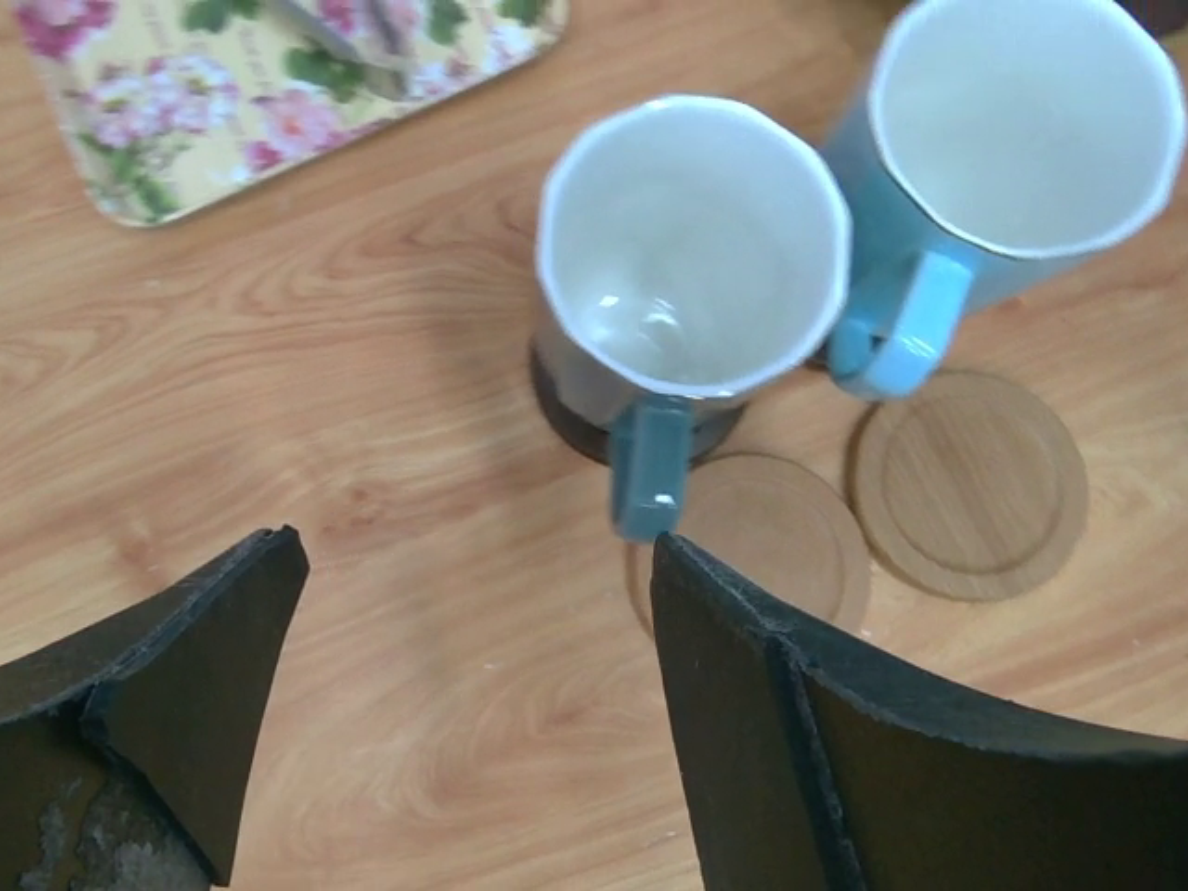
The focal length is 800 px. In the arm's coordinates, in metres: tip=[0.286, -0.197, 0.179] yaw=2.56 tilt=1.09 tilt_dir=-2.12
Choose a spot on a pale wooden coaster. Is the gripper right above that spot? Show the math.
Pale wooden coaster: at (971, 481)
Spot straight below the gripper: (488, 584)
Offset right in the image ~ 0.188 m
Offset up in the image ~ 0.042 m
Image right, in the arm's axes = (cos(yaw), sin(yaw)) = (cos(2.56), sin(2.56)) = (-0.836, 0.549)
Image up, in the arm's axes = (-sin(yaw), cos(yaw)) = (-0.549, -0.836)
Move = offset right * image right + offset up * image up = 0.188 * (-0.836, 0.549) + 0.042 * (-0.549, -0.836) = (-0.180, 0.068) m
Target = tip + move = (0.286, -0.197) + (-0.180, 0.068) = (0.106, -0.129) m
Length of the move = sqrt((-0.180)**2 + 0.068**2) = 0.192 m
Lined up (within 0.02 m)? 0.192 >= 0.02, so no
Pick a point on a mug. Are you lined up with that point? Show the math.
Mug: at (1003, 149)
Spot straight below the gripper: (488, 584)
Offset right in the image ~ 0.158 m
Offset up in the image ~ 0.130 m
Image right, in the arm's axes = (cos(yaw), sin(yaw)) = (cos(2.56), sin(2.56)) = (-0.836, 0.549)
Image up, in the arm's axes = (-sin(yaw), cos(yaw)) = (-0.549, -0.836)
Move = offset right * image right + offset up * image up = 0.158 * (-0.836, 0.549) + 0.130 * (-0.549, -0.836) = (-0.203, -0.022) m
Target = tip + move = (0.286, -0.197) + (-0.203, -0.022) = (0.083, -0.219) m
Length of the move = sqrt((-0.203)**2 + (-0.022)**2) = 0.204 m
Lined up (within 0.02 m)? 0.204 >= 0.02, so no
